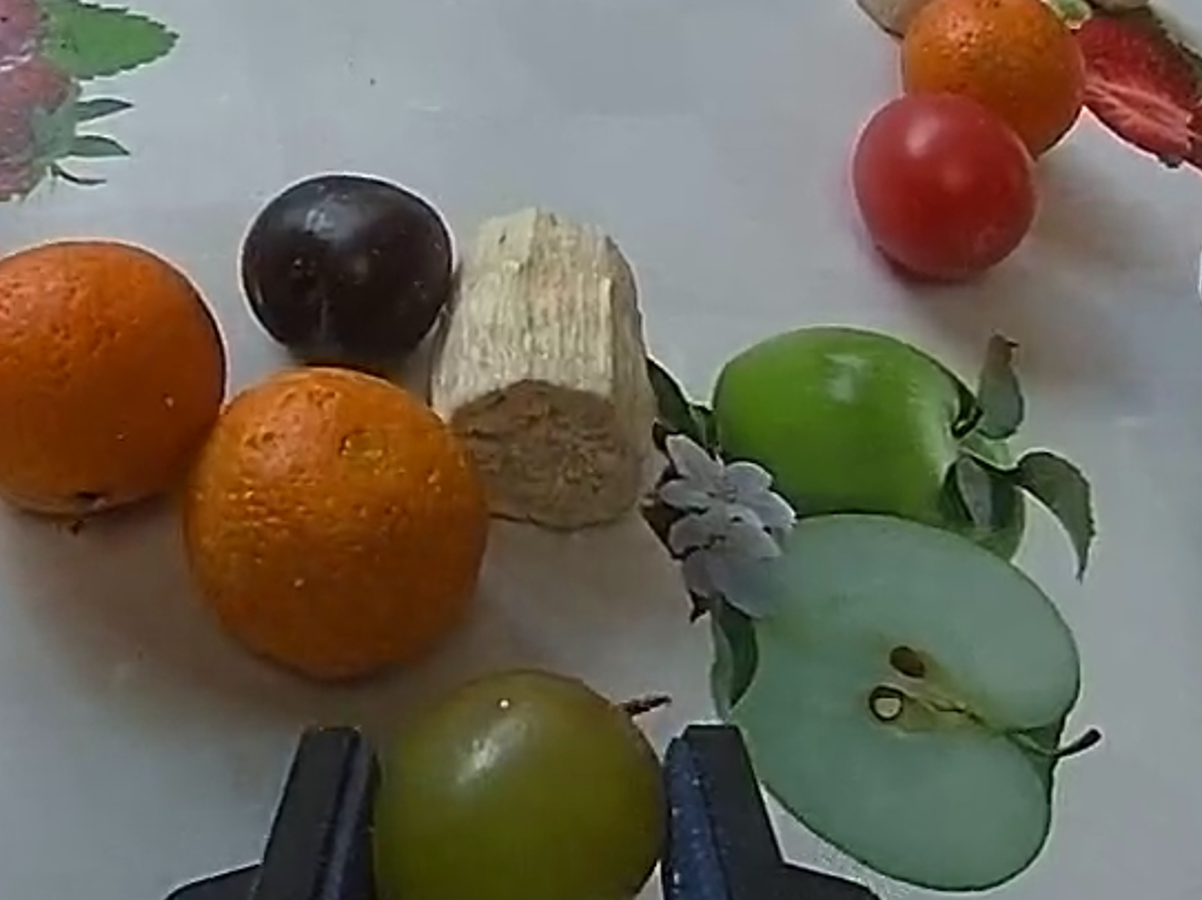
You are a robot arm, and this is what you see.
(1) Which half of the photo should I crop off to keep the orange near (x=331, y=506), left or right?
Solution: right
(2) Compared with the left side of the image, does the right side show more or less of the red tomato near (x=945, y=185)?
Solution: more
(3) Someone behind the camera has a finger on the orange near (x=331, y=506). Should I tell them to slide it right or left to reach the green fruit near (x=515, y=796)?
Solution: right
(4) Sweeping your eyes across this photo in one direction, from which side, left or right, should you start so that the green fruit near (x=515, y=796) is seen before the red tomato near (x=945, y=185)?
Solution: left
